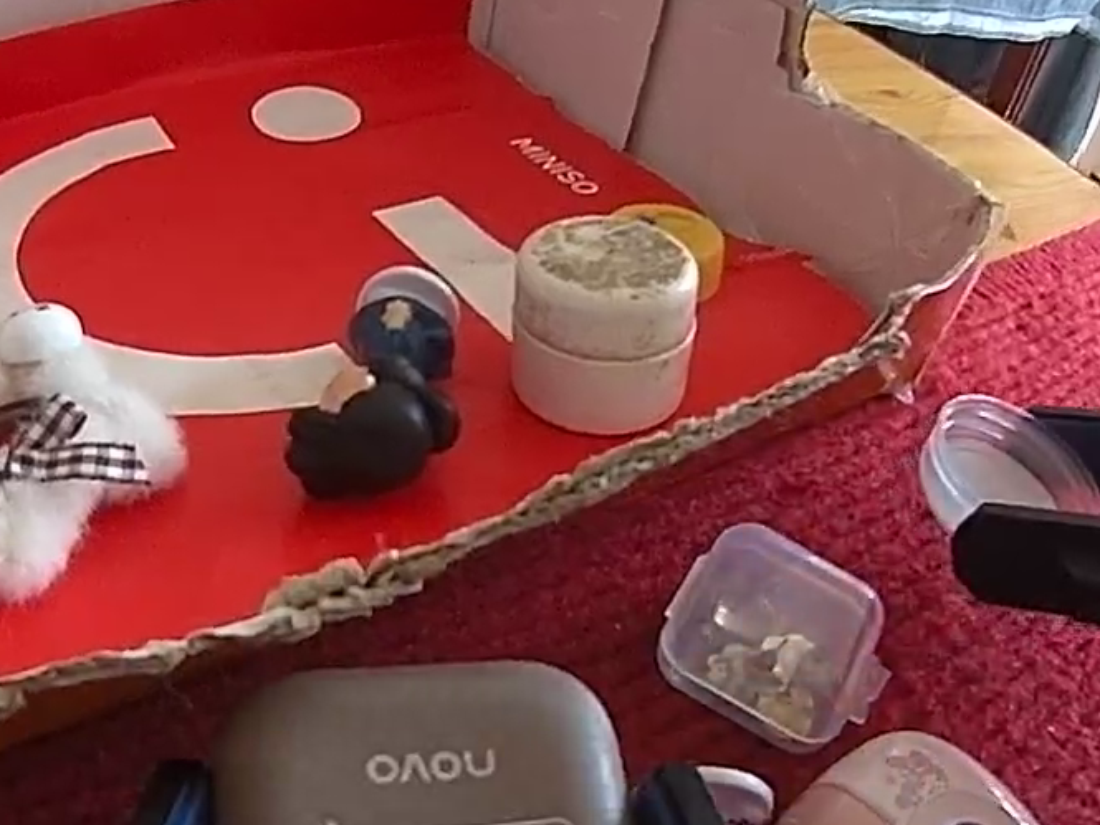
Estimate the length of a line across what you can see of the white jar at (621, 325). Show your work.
Physical span ≈ 3.5 cm
Edges: (509, 315), (695, 332)
Apparent span = √((695 - 509)² + (332 - 315)²) = 187 px
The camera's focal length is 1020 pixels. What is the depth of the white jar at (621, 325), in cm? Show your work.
Distance = focal length × physical span / apparent span = 1020 × 3.5 / 187 = 19.1 cm
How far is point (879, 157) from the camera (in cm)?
21.8
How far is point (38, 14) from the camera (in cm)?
24.8
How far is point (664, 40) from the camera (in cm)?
26.5
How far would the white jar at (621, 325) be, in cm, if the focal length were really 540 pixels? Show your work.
Distance = focal length × physical span / apparent span = 540 × 3.5 / 187 = 10.1 cm
